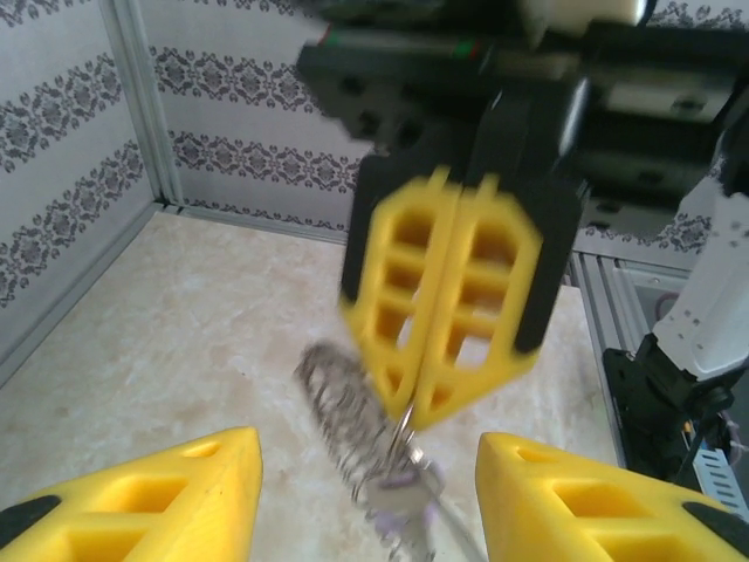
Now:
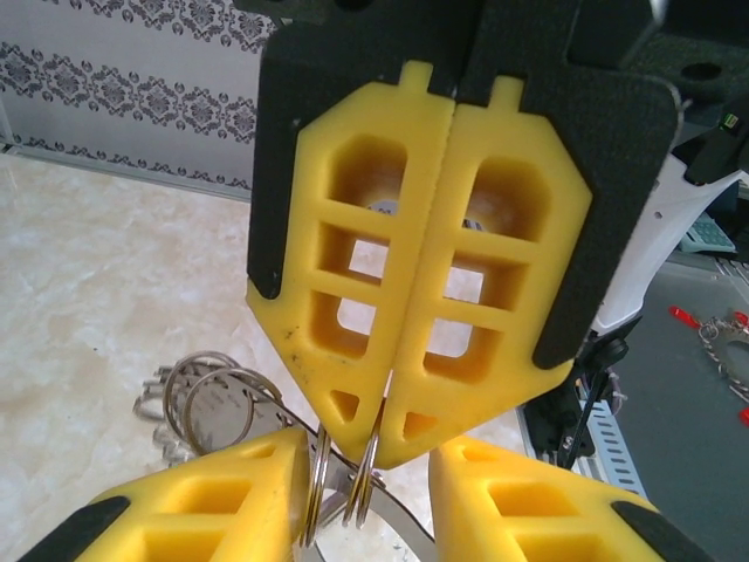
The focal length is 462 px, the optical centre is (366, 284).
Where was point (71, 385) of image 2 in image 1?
[227, 402]
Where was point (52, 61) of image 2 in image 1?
[214, 141]
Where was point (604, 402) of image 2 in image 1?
[719, 451]
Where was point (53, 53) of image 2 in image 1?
[215, 135]
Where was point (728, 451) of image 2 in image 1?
out of view
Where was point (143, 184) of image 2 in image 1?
[278, 235]
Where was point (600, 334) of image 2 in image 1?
[700, 379]
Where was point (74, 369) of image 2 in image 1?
[228, 389]
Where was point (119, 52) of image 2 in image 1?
[263, 130]
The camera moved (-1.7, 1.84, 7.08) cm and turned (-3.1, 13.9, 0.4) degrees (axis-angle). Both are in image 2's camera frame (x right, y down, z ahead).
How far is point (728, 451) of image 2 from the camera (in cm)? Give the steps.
In image 1: out of view, so can't triangulate
Depth ≈ 55.0 cm
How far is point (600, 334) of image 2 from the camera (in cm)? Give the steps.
In image 1: (700, 379)
Lens distortion: small
With the camera's turn undone = (700, 379) rotated by (3.1, -13.9, -0.4) degrees = (551, 341)
Disparity in x = 551 − 600 = -49 px
Pixels from centre = 551 − 366 = 185 px
Depth = (focal length × move right − pixels from centre × move ahead) ÷ disparity = (462 × (-1.7) − 185 × 7.08) ÷ (-49) = (-785.4 − 1309.8) ÷ (-49) = -2095.2 ÷ (-49) = 42.8 cm
